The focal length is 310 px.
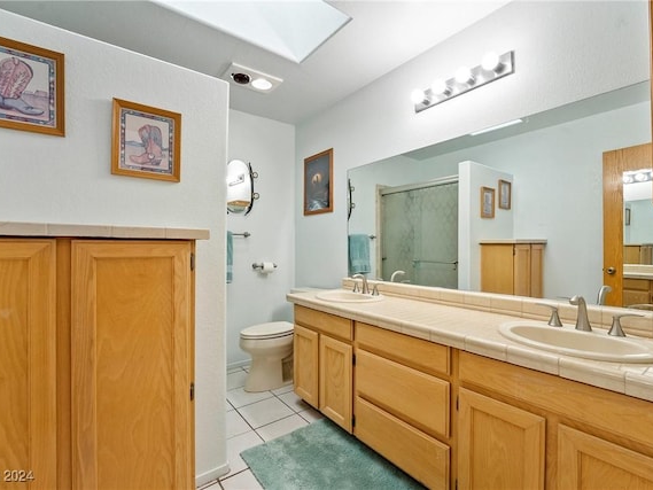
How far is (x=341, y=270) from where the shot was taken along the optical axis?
2757 millimetres

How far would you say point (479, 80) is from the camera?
175cm

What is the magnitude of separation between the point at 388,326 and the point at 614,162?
49.7 inches

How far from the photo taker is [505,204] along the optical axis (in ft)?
5.72

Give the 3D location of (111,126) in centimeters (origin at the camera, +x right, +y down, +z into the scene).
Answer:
(-86, -47, 127)

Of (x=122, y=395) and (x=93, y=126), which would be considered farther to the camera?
(x=93, y=126)

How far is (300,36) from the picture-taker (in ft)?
6.90

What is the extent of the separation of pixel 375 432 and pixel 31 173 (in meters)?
1.85

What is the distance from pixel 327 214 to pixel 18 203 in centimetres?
211

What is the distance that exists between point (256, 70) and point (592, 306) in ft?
8.13

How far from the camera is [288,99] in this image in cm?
274

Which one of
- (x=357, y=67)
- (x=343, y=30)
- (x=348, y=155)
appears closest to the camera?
(x=343, y=30)

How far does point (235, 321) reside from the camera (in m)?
2.99

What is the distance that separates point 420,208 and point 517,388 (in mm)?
1385

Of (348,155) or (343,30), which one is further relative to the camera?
(348,155)

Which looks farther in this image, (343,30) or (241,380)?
(241,380)

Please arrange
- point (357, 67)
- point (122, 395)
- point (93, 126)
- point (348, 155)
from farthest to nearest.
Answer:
1. point (348, 155)
2. point (357, 67)
3. point (93, 126)
4. point (122, 395)

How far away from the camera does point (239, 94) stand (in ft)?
8.70

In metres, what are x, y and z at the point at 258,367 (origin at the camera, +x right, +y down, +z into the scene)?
(-0.54, 0.98, 2.51)

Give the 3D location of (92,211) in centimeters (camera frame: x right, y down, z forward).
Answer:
(-92, -13, 126)

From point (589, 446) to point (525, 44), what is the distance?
70.3 inches

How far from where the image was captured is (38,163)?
115 cm

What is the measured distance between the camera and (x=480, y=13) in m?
1.68
